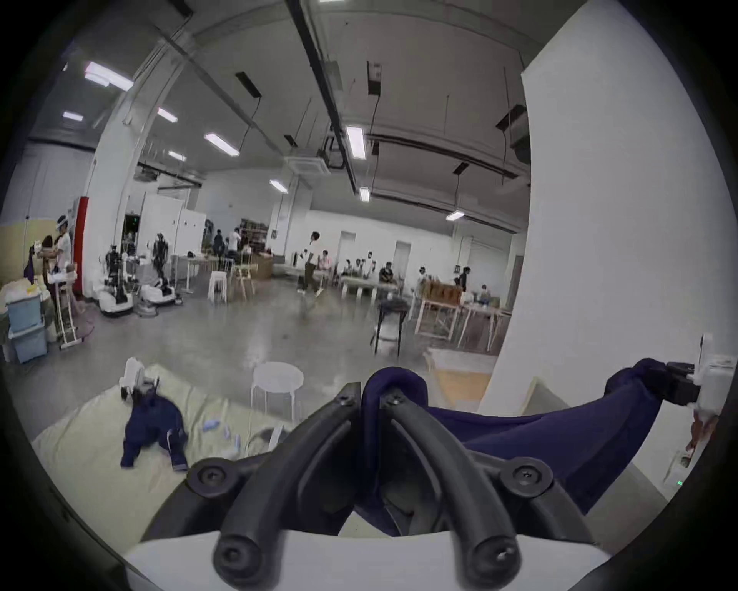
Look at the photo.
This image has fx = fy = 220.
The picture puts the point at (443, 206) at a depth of 7.24 m.
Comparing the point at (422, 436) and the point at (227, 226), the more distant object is the point at (227, 226).
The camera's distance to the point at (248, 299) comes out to 4.08 m.
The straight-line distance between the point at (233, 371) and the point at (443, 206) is 7.89 m.
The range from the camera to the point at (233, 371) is 1.78 m.
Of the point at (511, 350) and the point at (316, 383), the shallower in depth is the point at (511, 350).
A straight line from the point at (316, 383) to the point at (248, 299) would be 2.98 m long.
